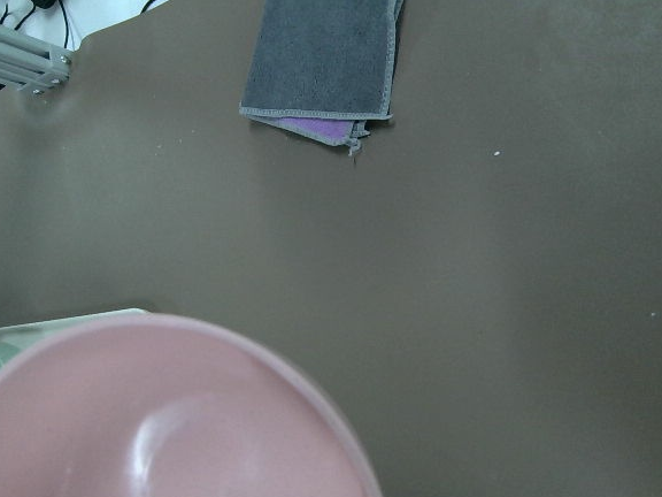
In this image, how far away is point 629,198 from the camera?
317 mm

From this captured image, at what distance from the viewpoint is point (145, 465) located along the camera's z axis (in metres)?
0.207

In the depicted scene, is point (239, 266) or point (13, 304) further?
point (13, 304)

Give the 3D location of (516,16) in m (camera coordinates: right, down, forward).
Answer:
(0.124, -0.154, 0.353)

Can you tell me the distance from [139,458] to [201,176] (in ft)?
1.046

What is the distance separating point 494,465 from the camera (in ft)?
1.149

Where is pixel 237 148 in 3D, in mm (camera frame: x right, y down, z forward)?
(-82, -87, 467)

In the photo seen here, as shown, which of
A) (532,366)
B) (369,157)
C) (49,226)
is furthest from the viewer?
(49,226)

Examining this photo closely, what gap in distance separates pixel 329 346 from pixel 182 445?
0.217 m

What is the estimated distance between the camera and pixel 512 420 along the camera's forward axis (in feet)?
1.134

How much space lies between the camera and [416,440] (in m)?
0.378

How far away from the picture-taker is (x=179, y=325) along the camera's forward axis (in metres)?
0.192

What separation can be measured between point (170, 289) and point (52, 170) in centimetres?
22.2

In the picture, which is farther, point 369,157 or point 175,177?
point 175,177

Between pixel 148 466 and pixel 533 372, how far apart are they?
242mm

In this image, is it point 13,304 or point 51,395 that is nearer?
point 51,395

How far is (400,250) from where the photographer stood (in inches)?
15.31

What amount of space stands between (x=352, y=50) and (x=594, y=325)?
25.8 centimetres

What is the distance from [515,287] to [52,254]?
1.624 feet

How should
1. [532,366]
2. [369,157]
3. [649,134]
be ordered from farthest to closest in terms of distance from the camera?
[369,157]
[532,366]
[649,134]

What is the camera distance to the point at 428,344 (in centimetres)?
37.6

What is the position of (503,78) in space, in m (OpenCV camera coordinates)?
(0.116, -0.114, 0.356)

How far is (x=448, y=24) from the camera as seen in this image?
1.235 feet
